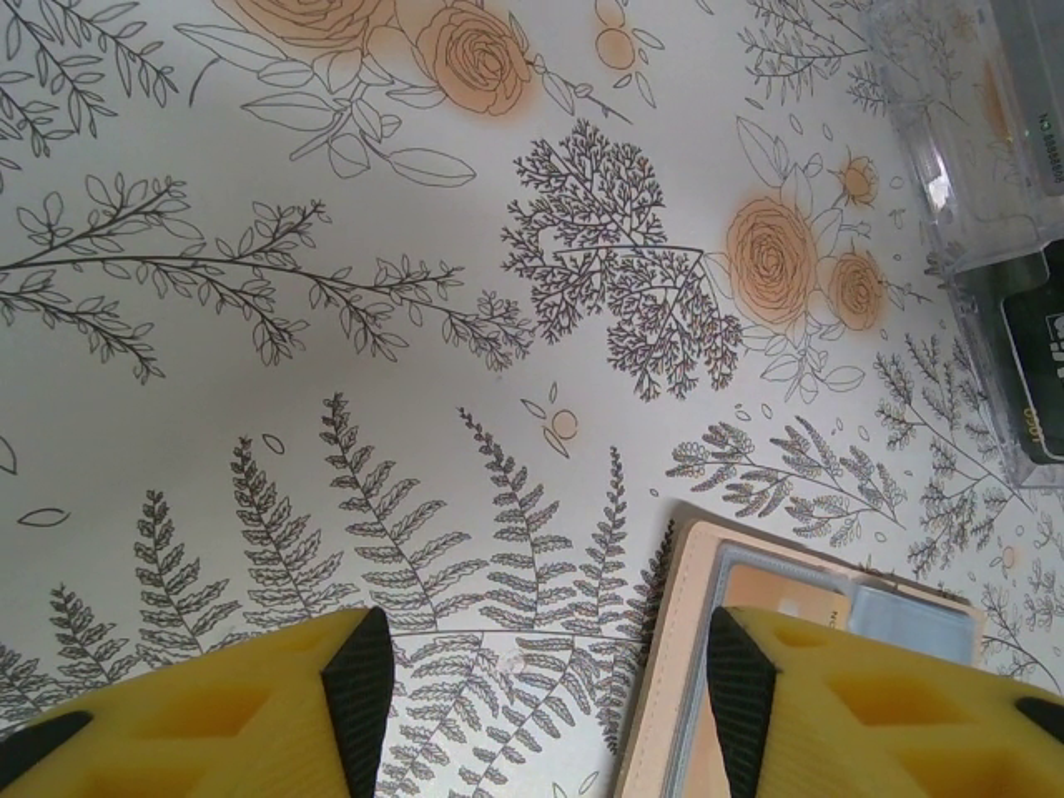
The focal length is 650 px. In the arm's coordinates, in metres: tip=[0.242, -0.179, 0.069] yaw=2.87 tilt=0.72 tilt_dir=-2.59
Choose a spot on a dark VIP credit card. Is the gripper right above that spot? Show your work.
Dark VIP credit card: pixel (1033, 311)
Spot straight below the gripper: (416, 570)
Error right in the picture ≈ 0.229 m
Error up in the picture ≈ 0.071 m
Picture right, in the arm's axes = (cos(yaw), sin(yaw)) = (cos(2.87), sin(2.87)) = (-0.963, 0.268)
Picture up, in the arm's axes = (-sin(yaw), cos(yaw)) = (-0.268, -0.963)
Move = error right × picture right + error up × picture up = 0.229 × (-0.963, 0.268) + 0.071 × (-0.268, -0.963) = (-0.240, -0.007) m
New position = tip + move = (0.242, -0.179) + (-0.240, -0.007) = (0.002, -0.186) m
Length of the move = √((-0.240)² + (-0.007)²) = 0.240 m
Lined up (within 0.02 m)? 0.240 ≥ 0.02, so no
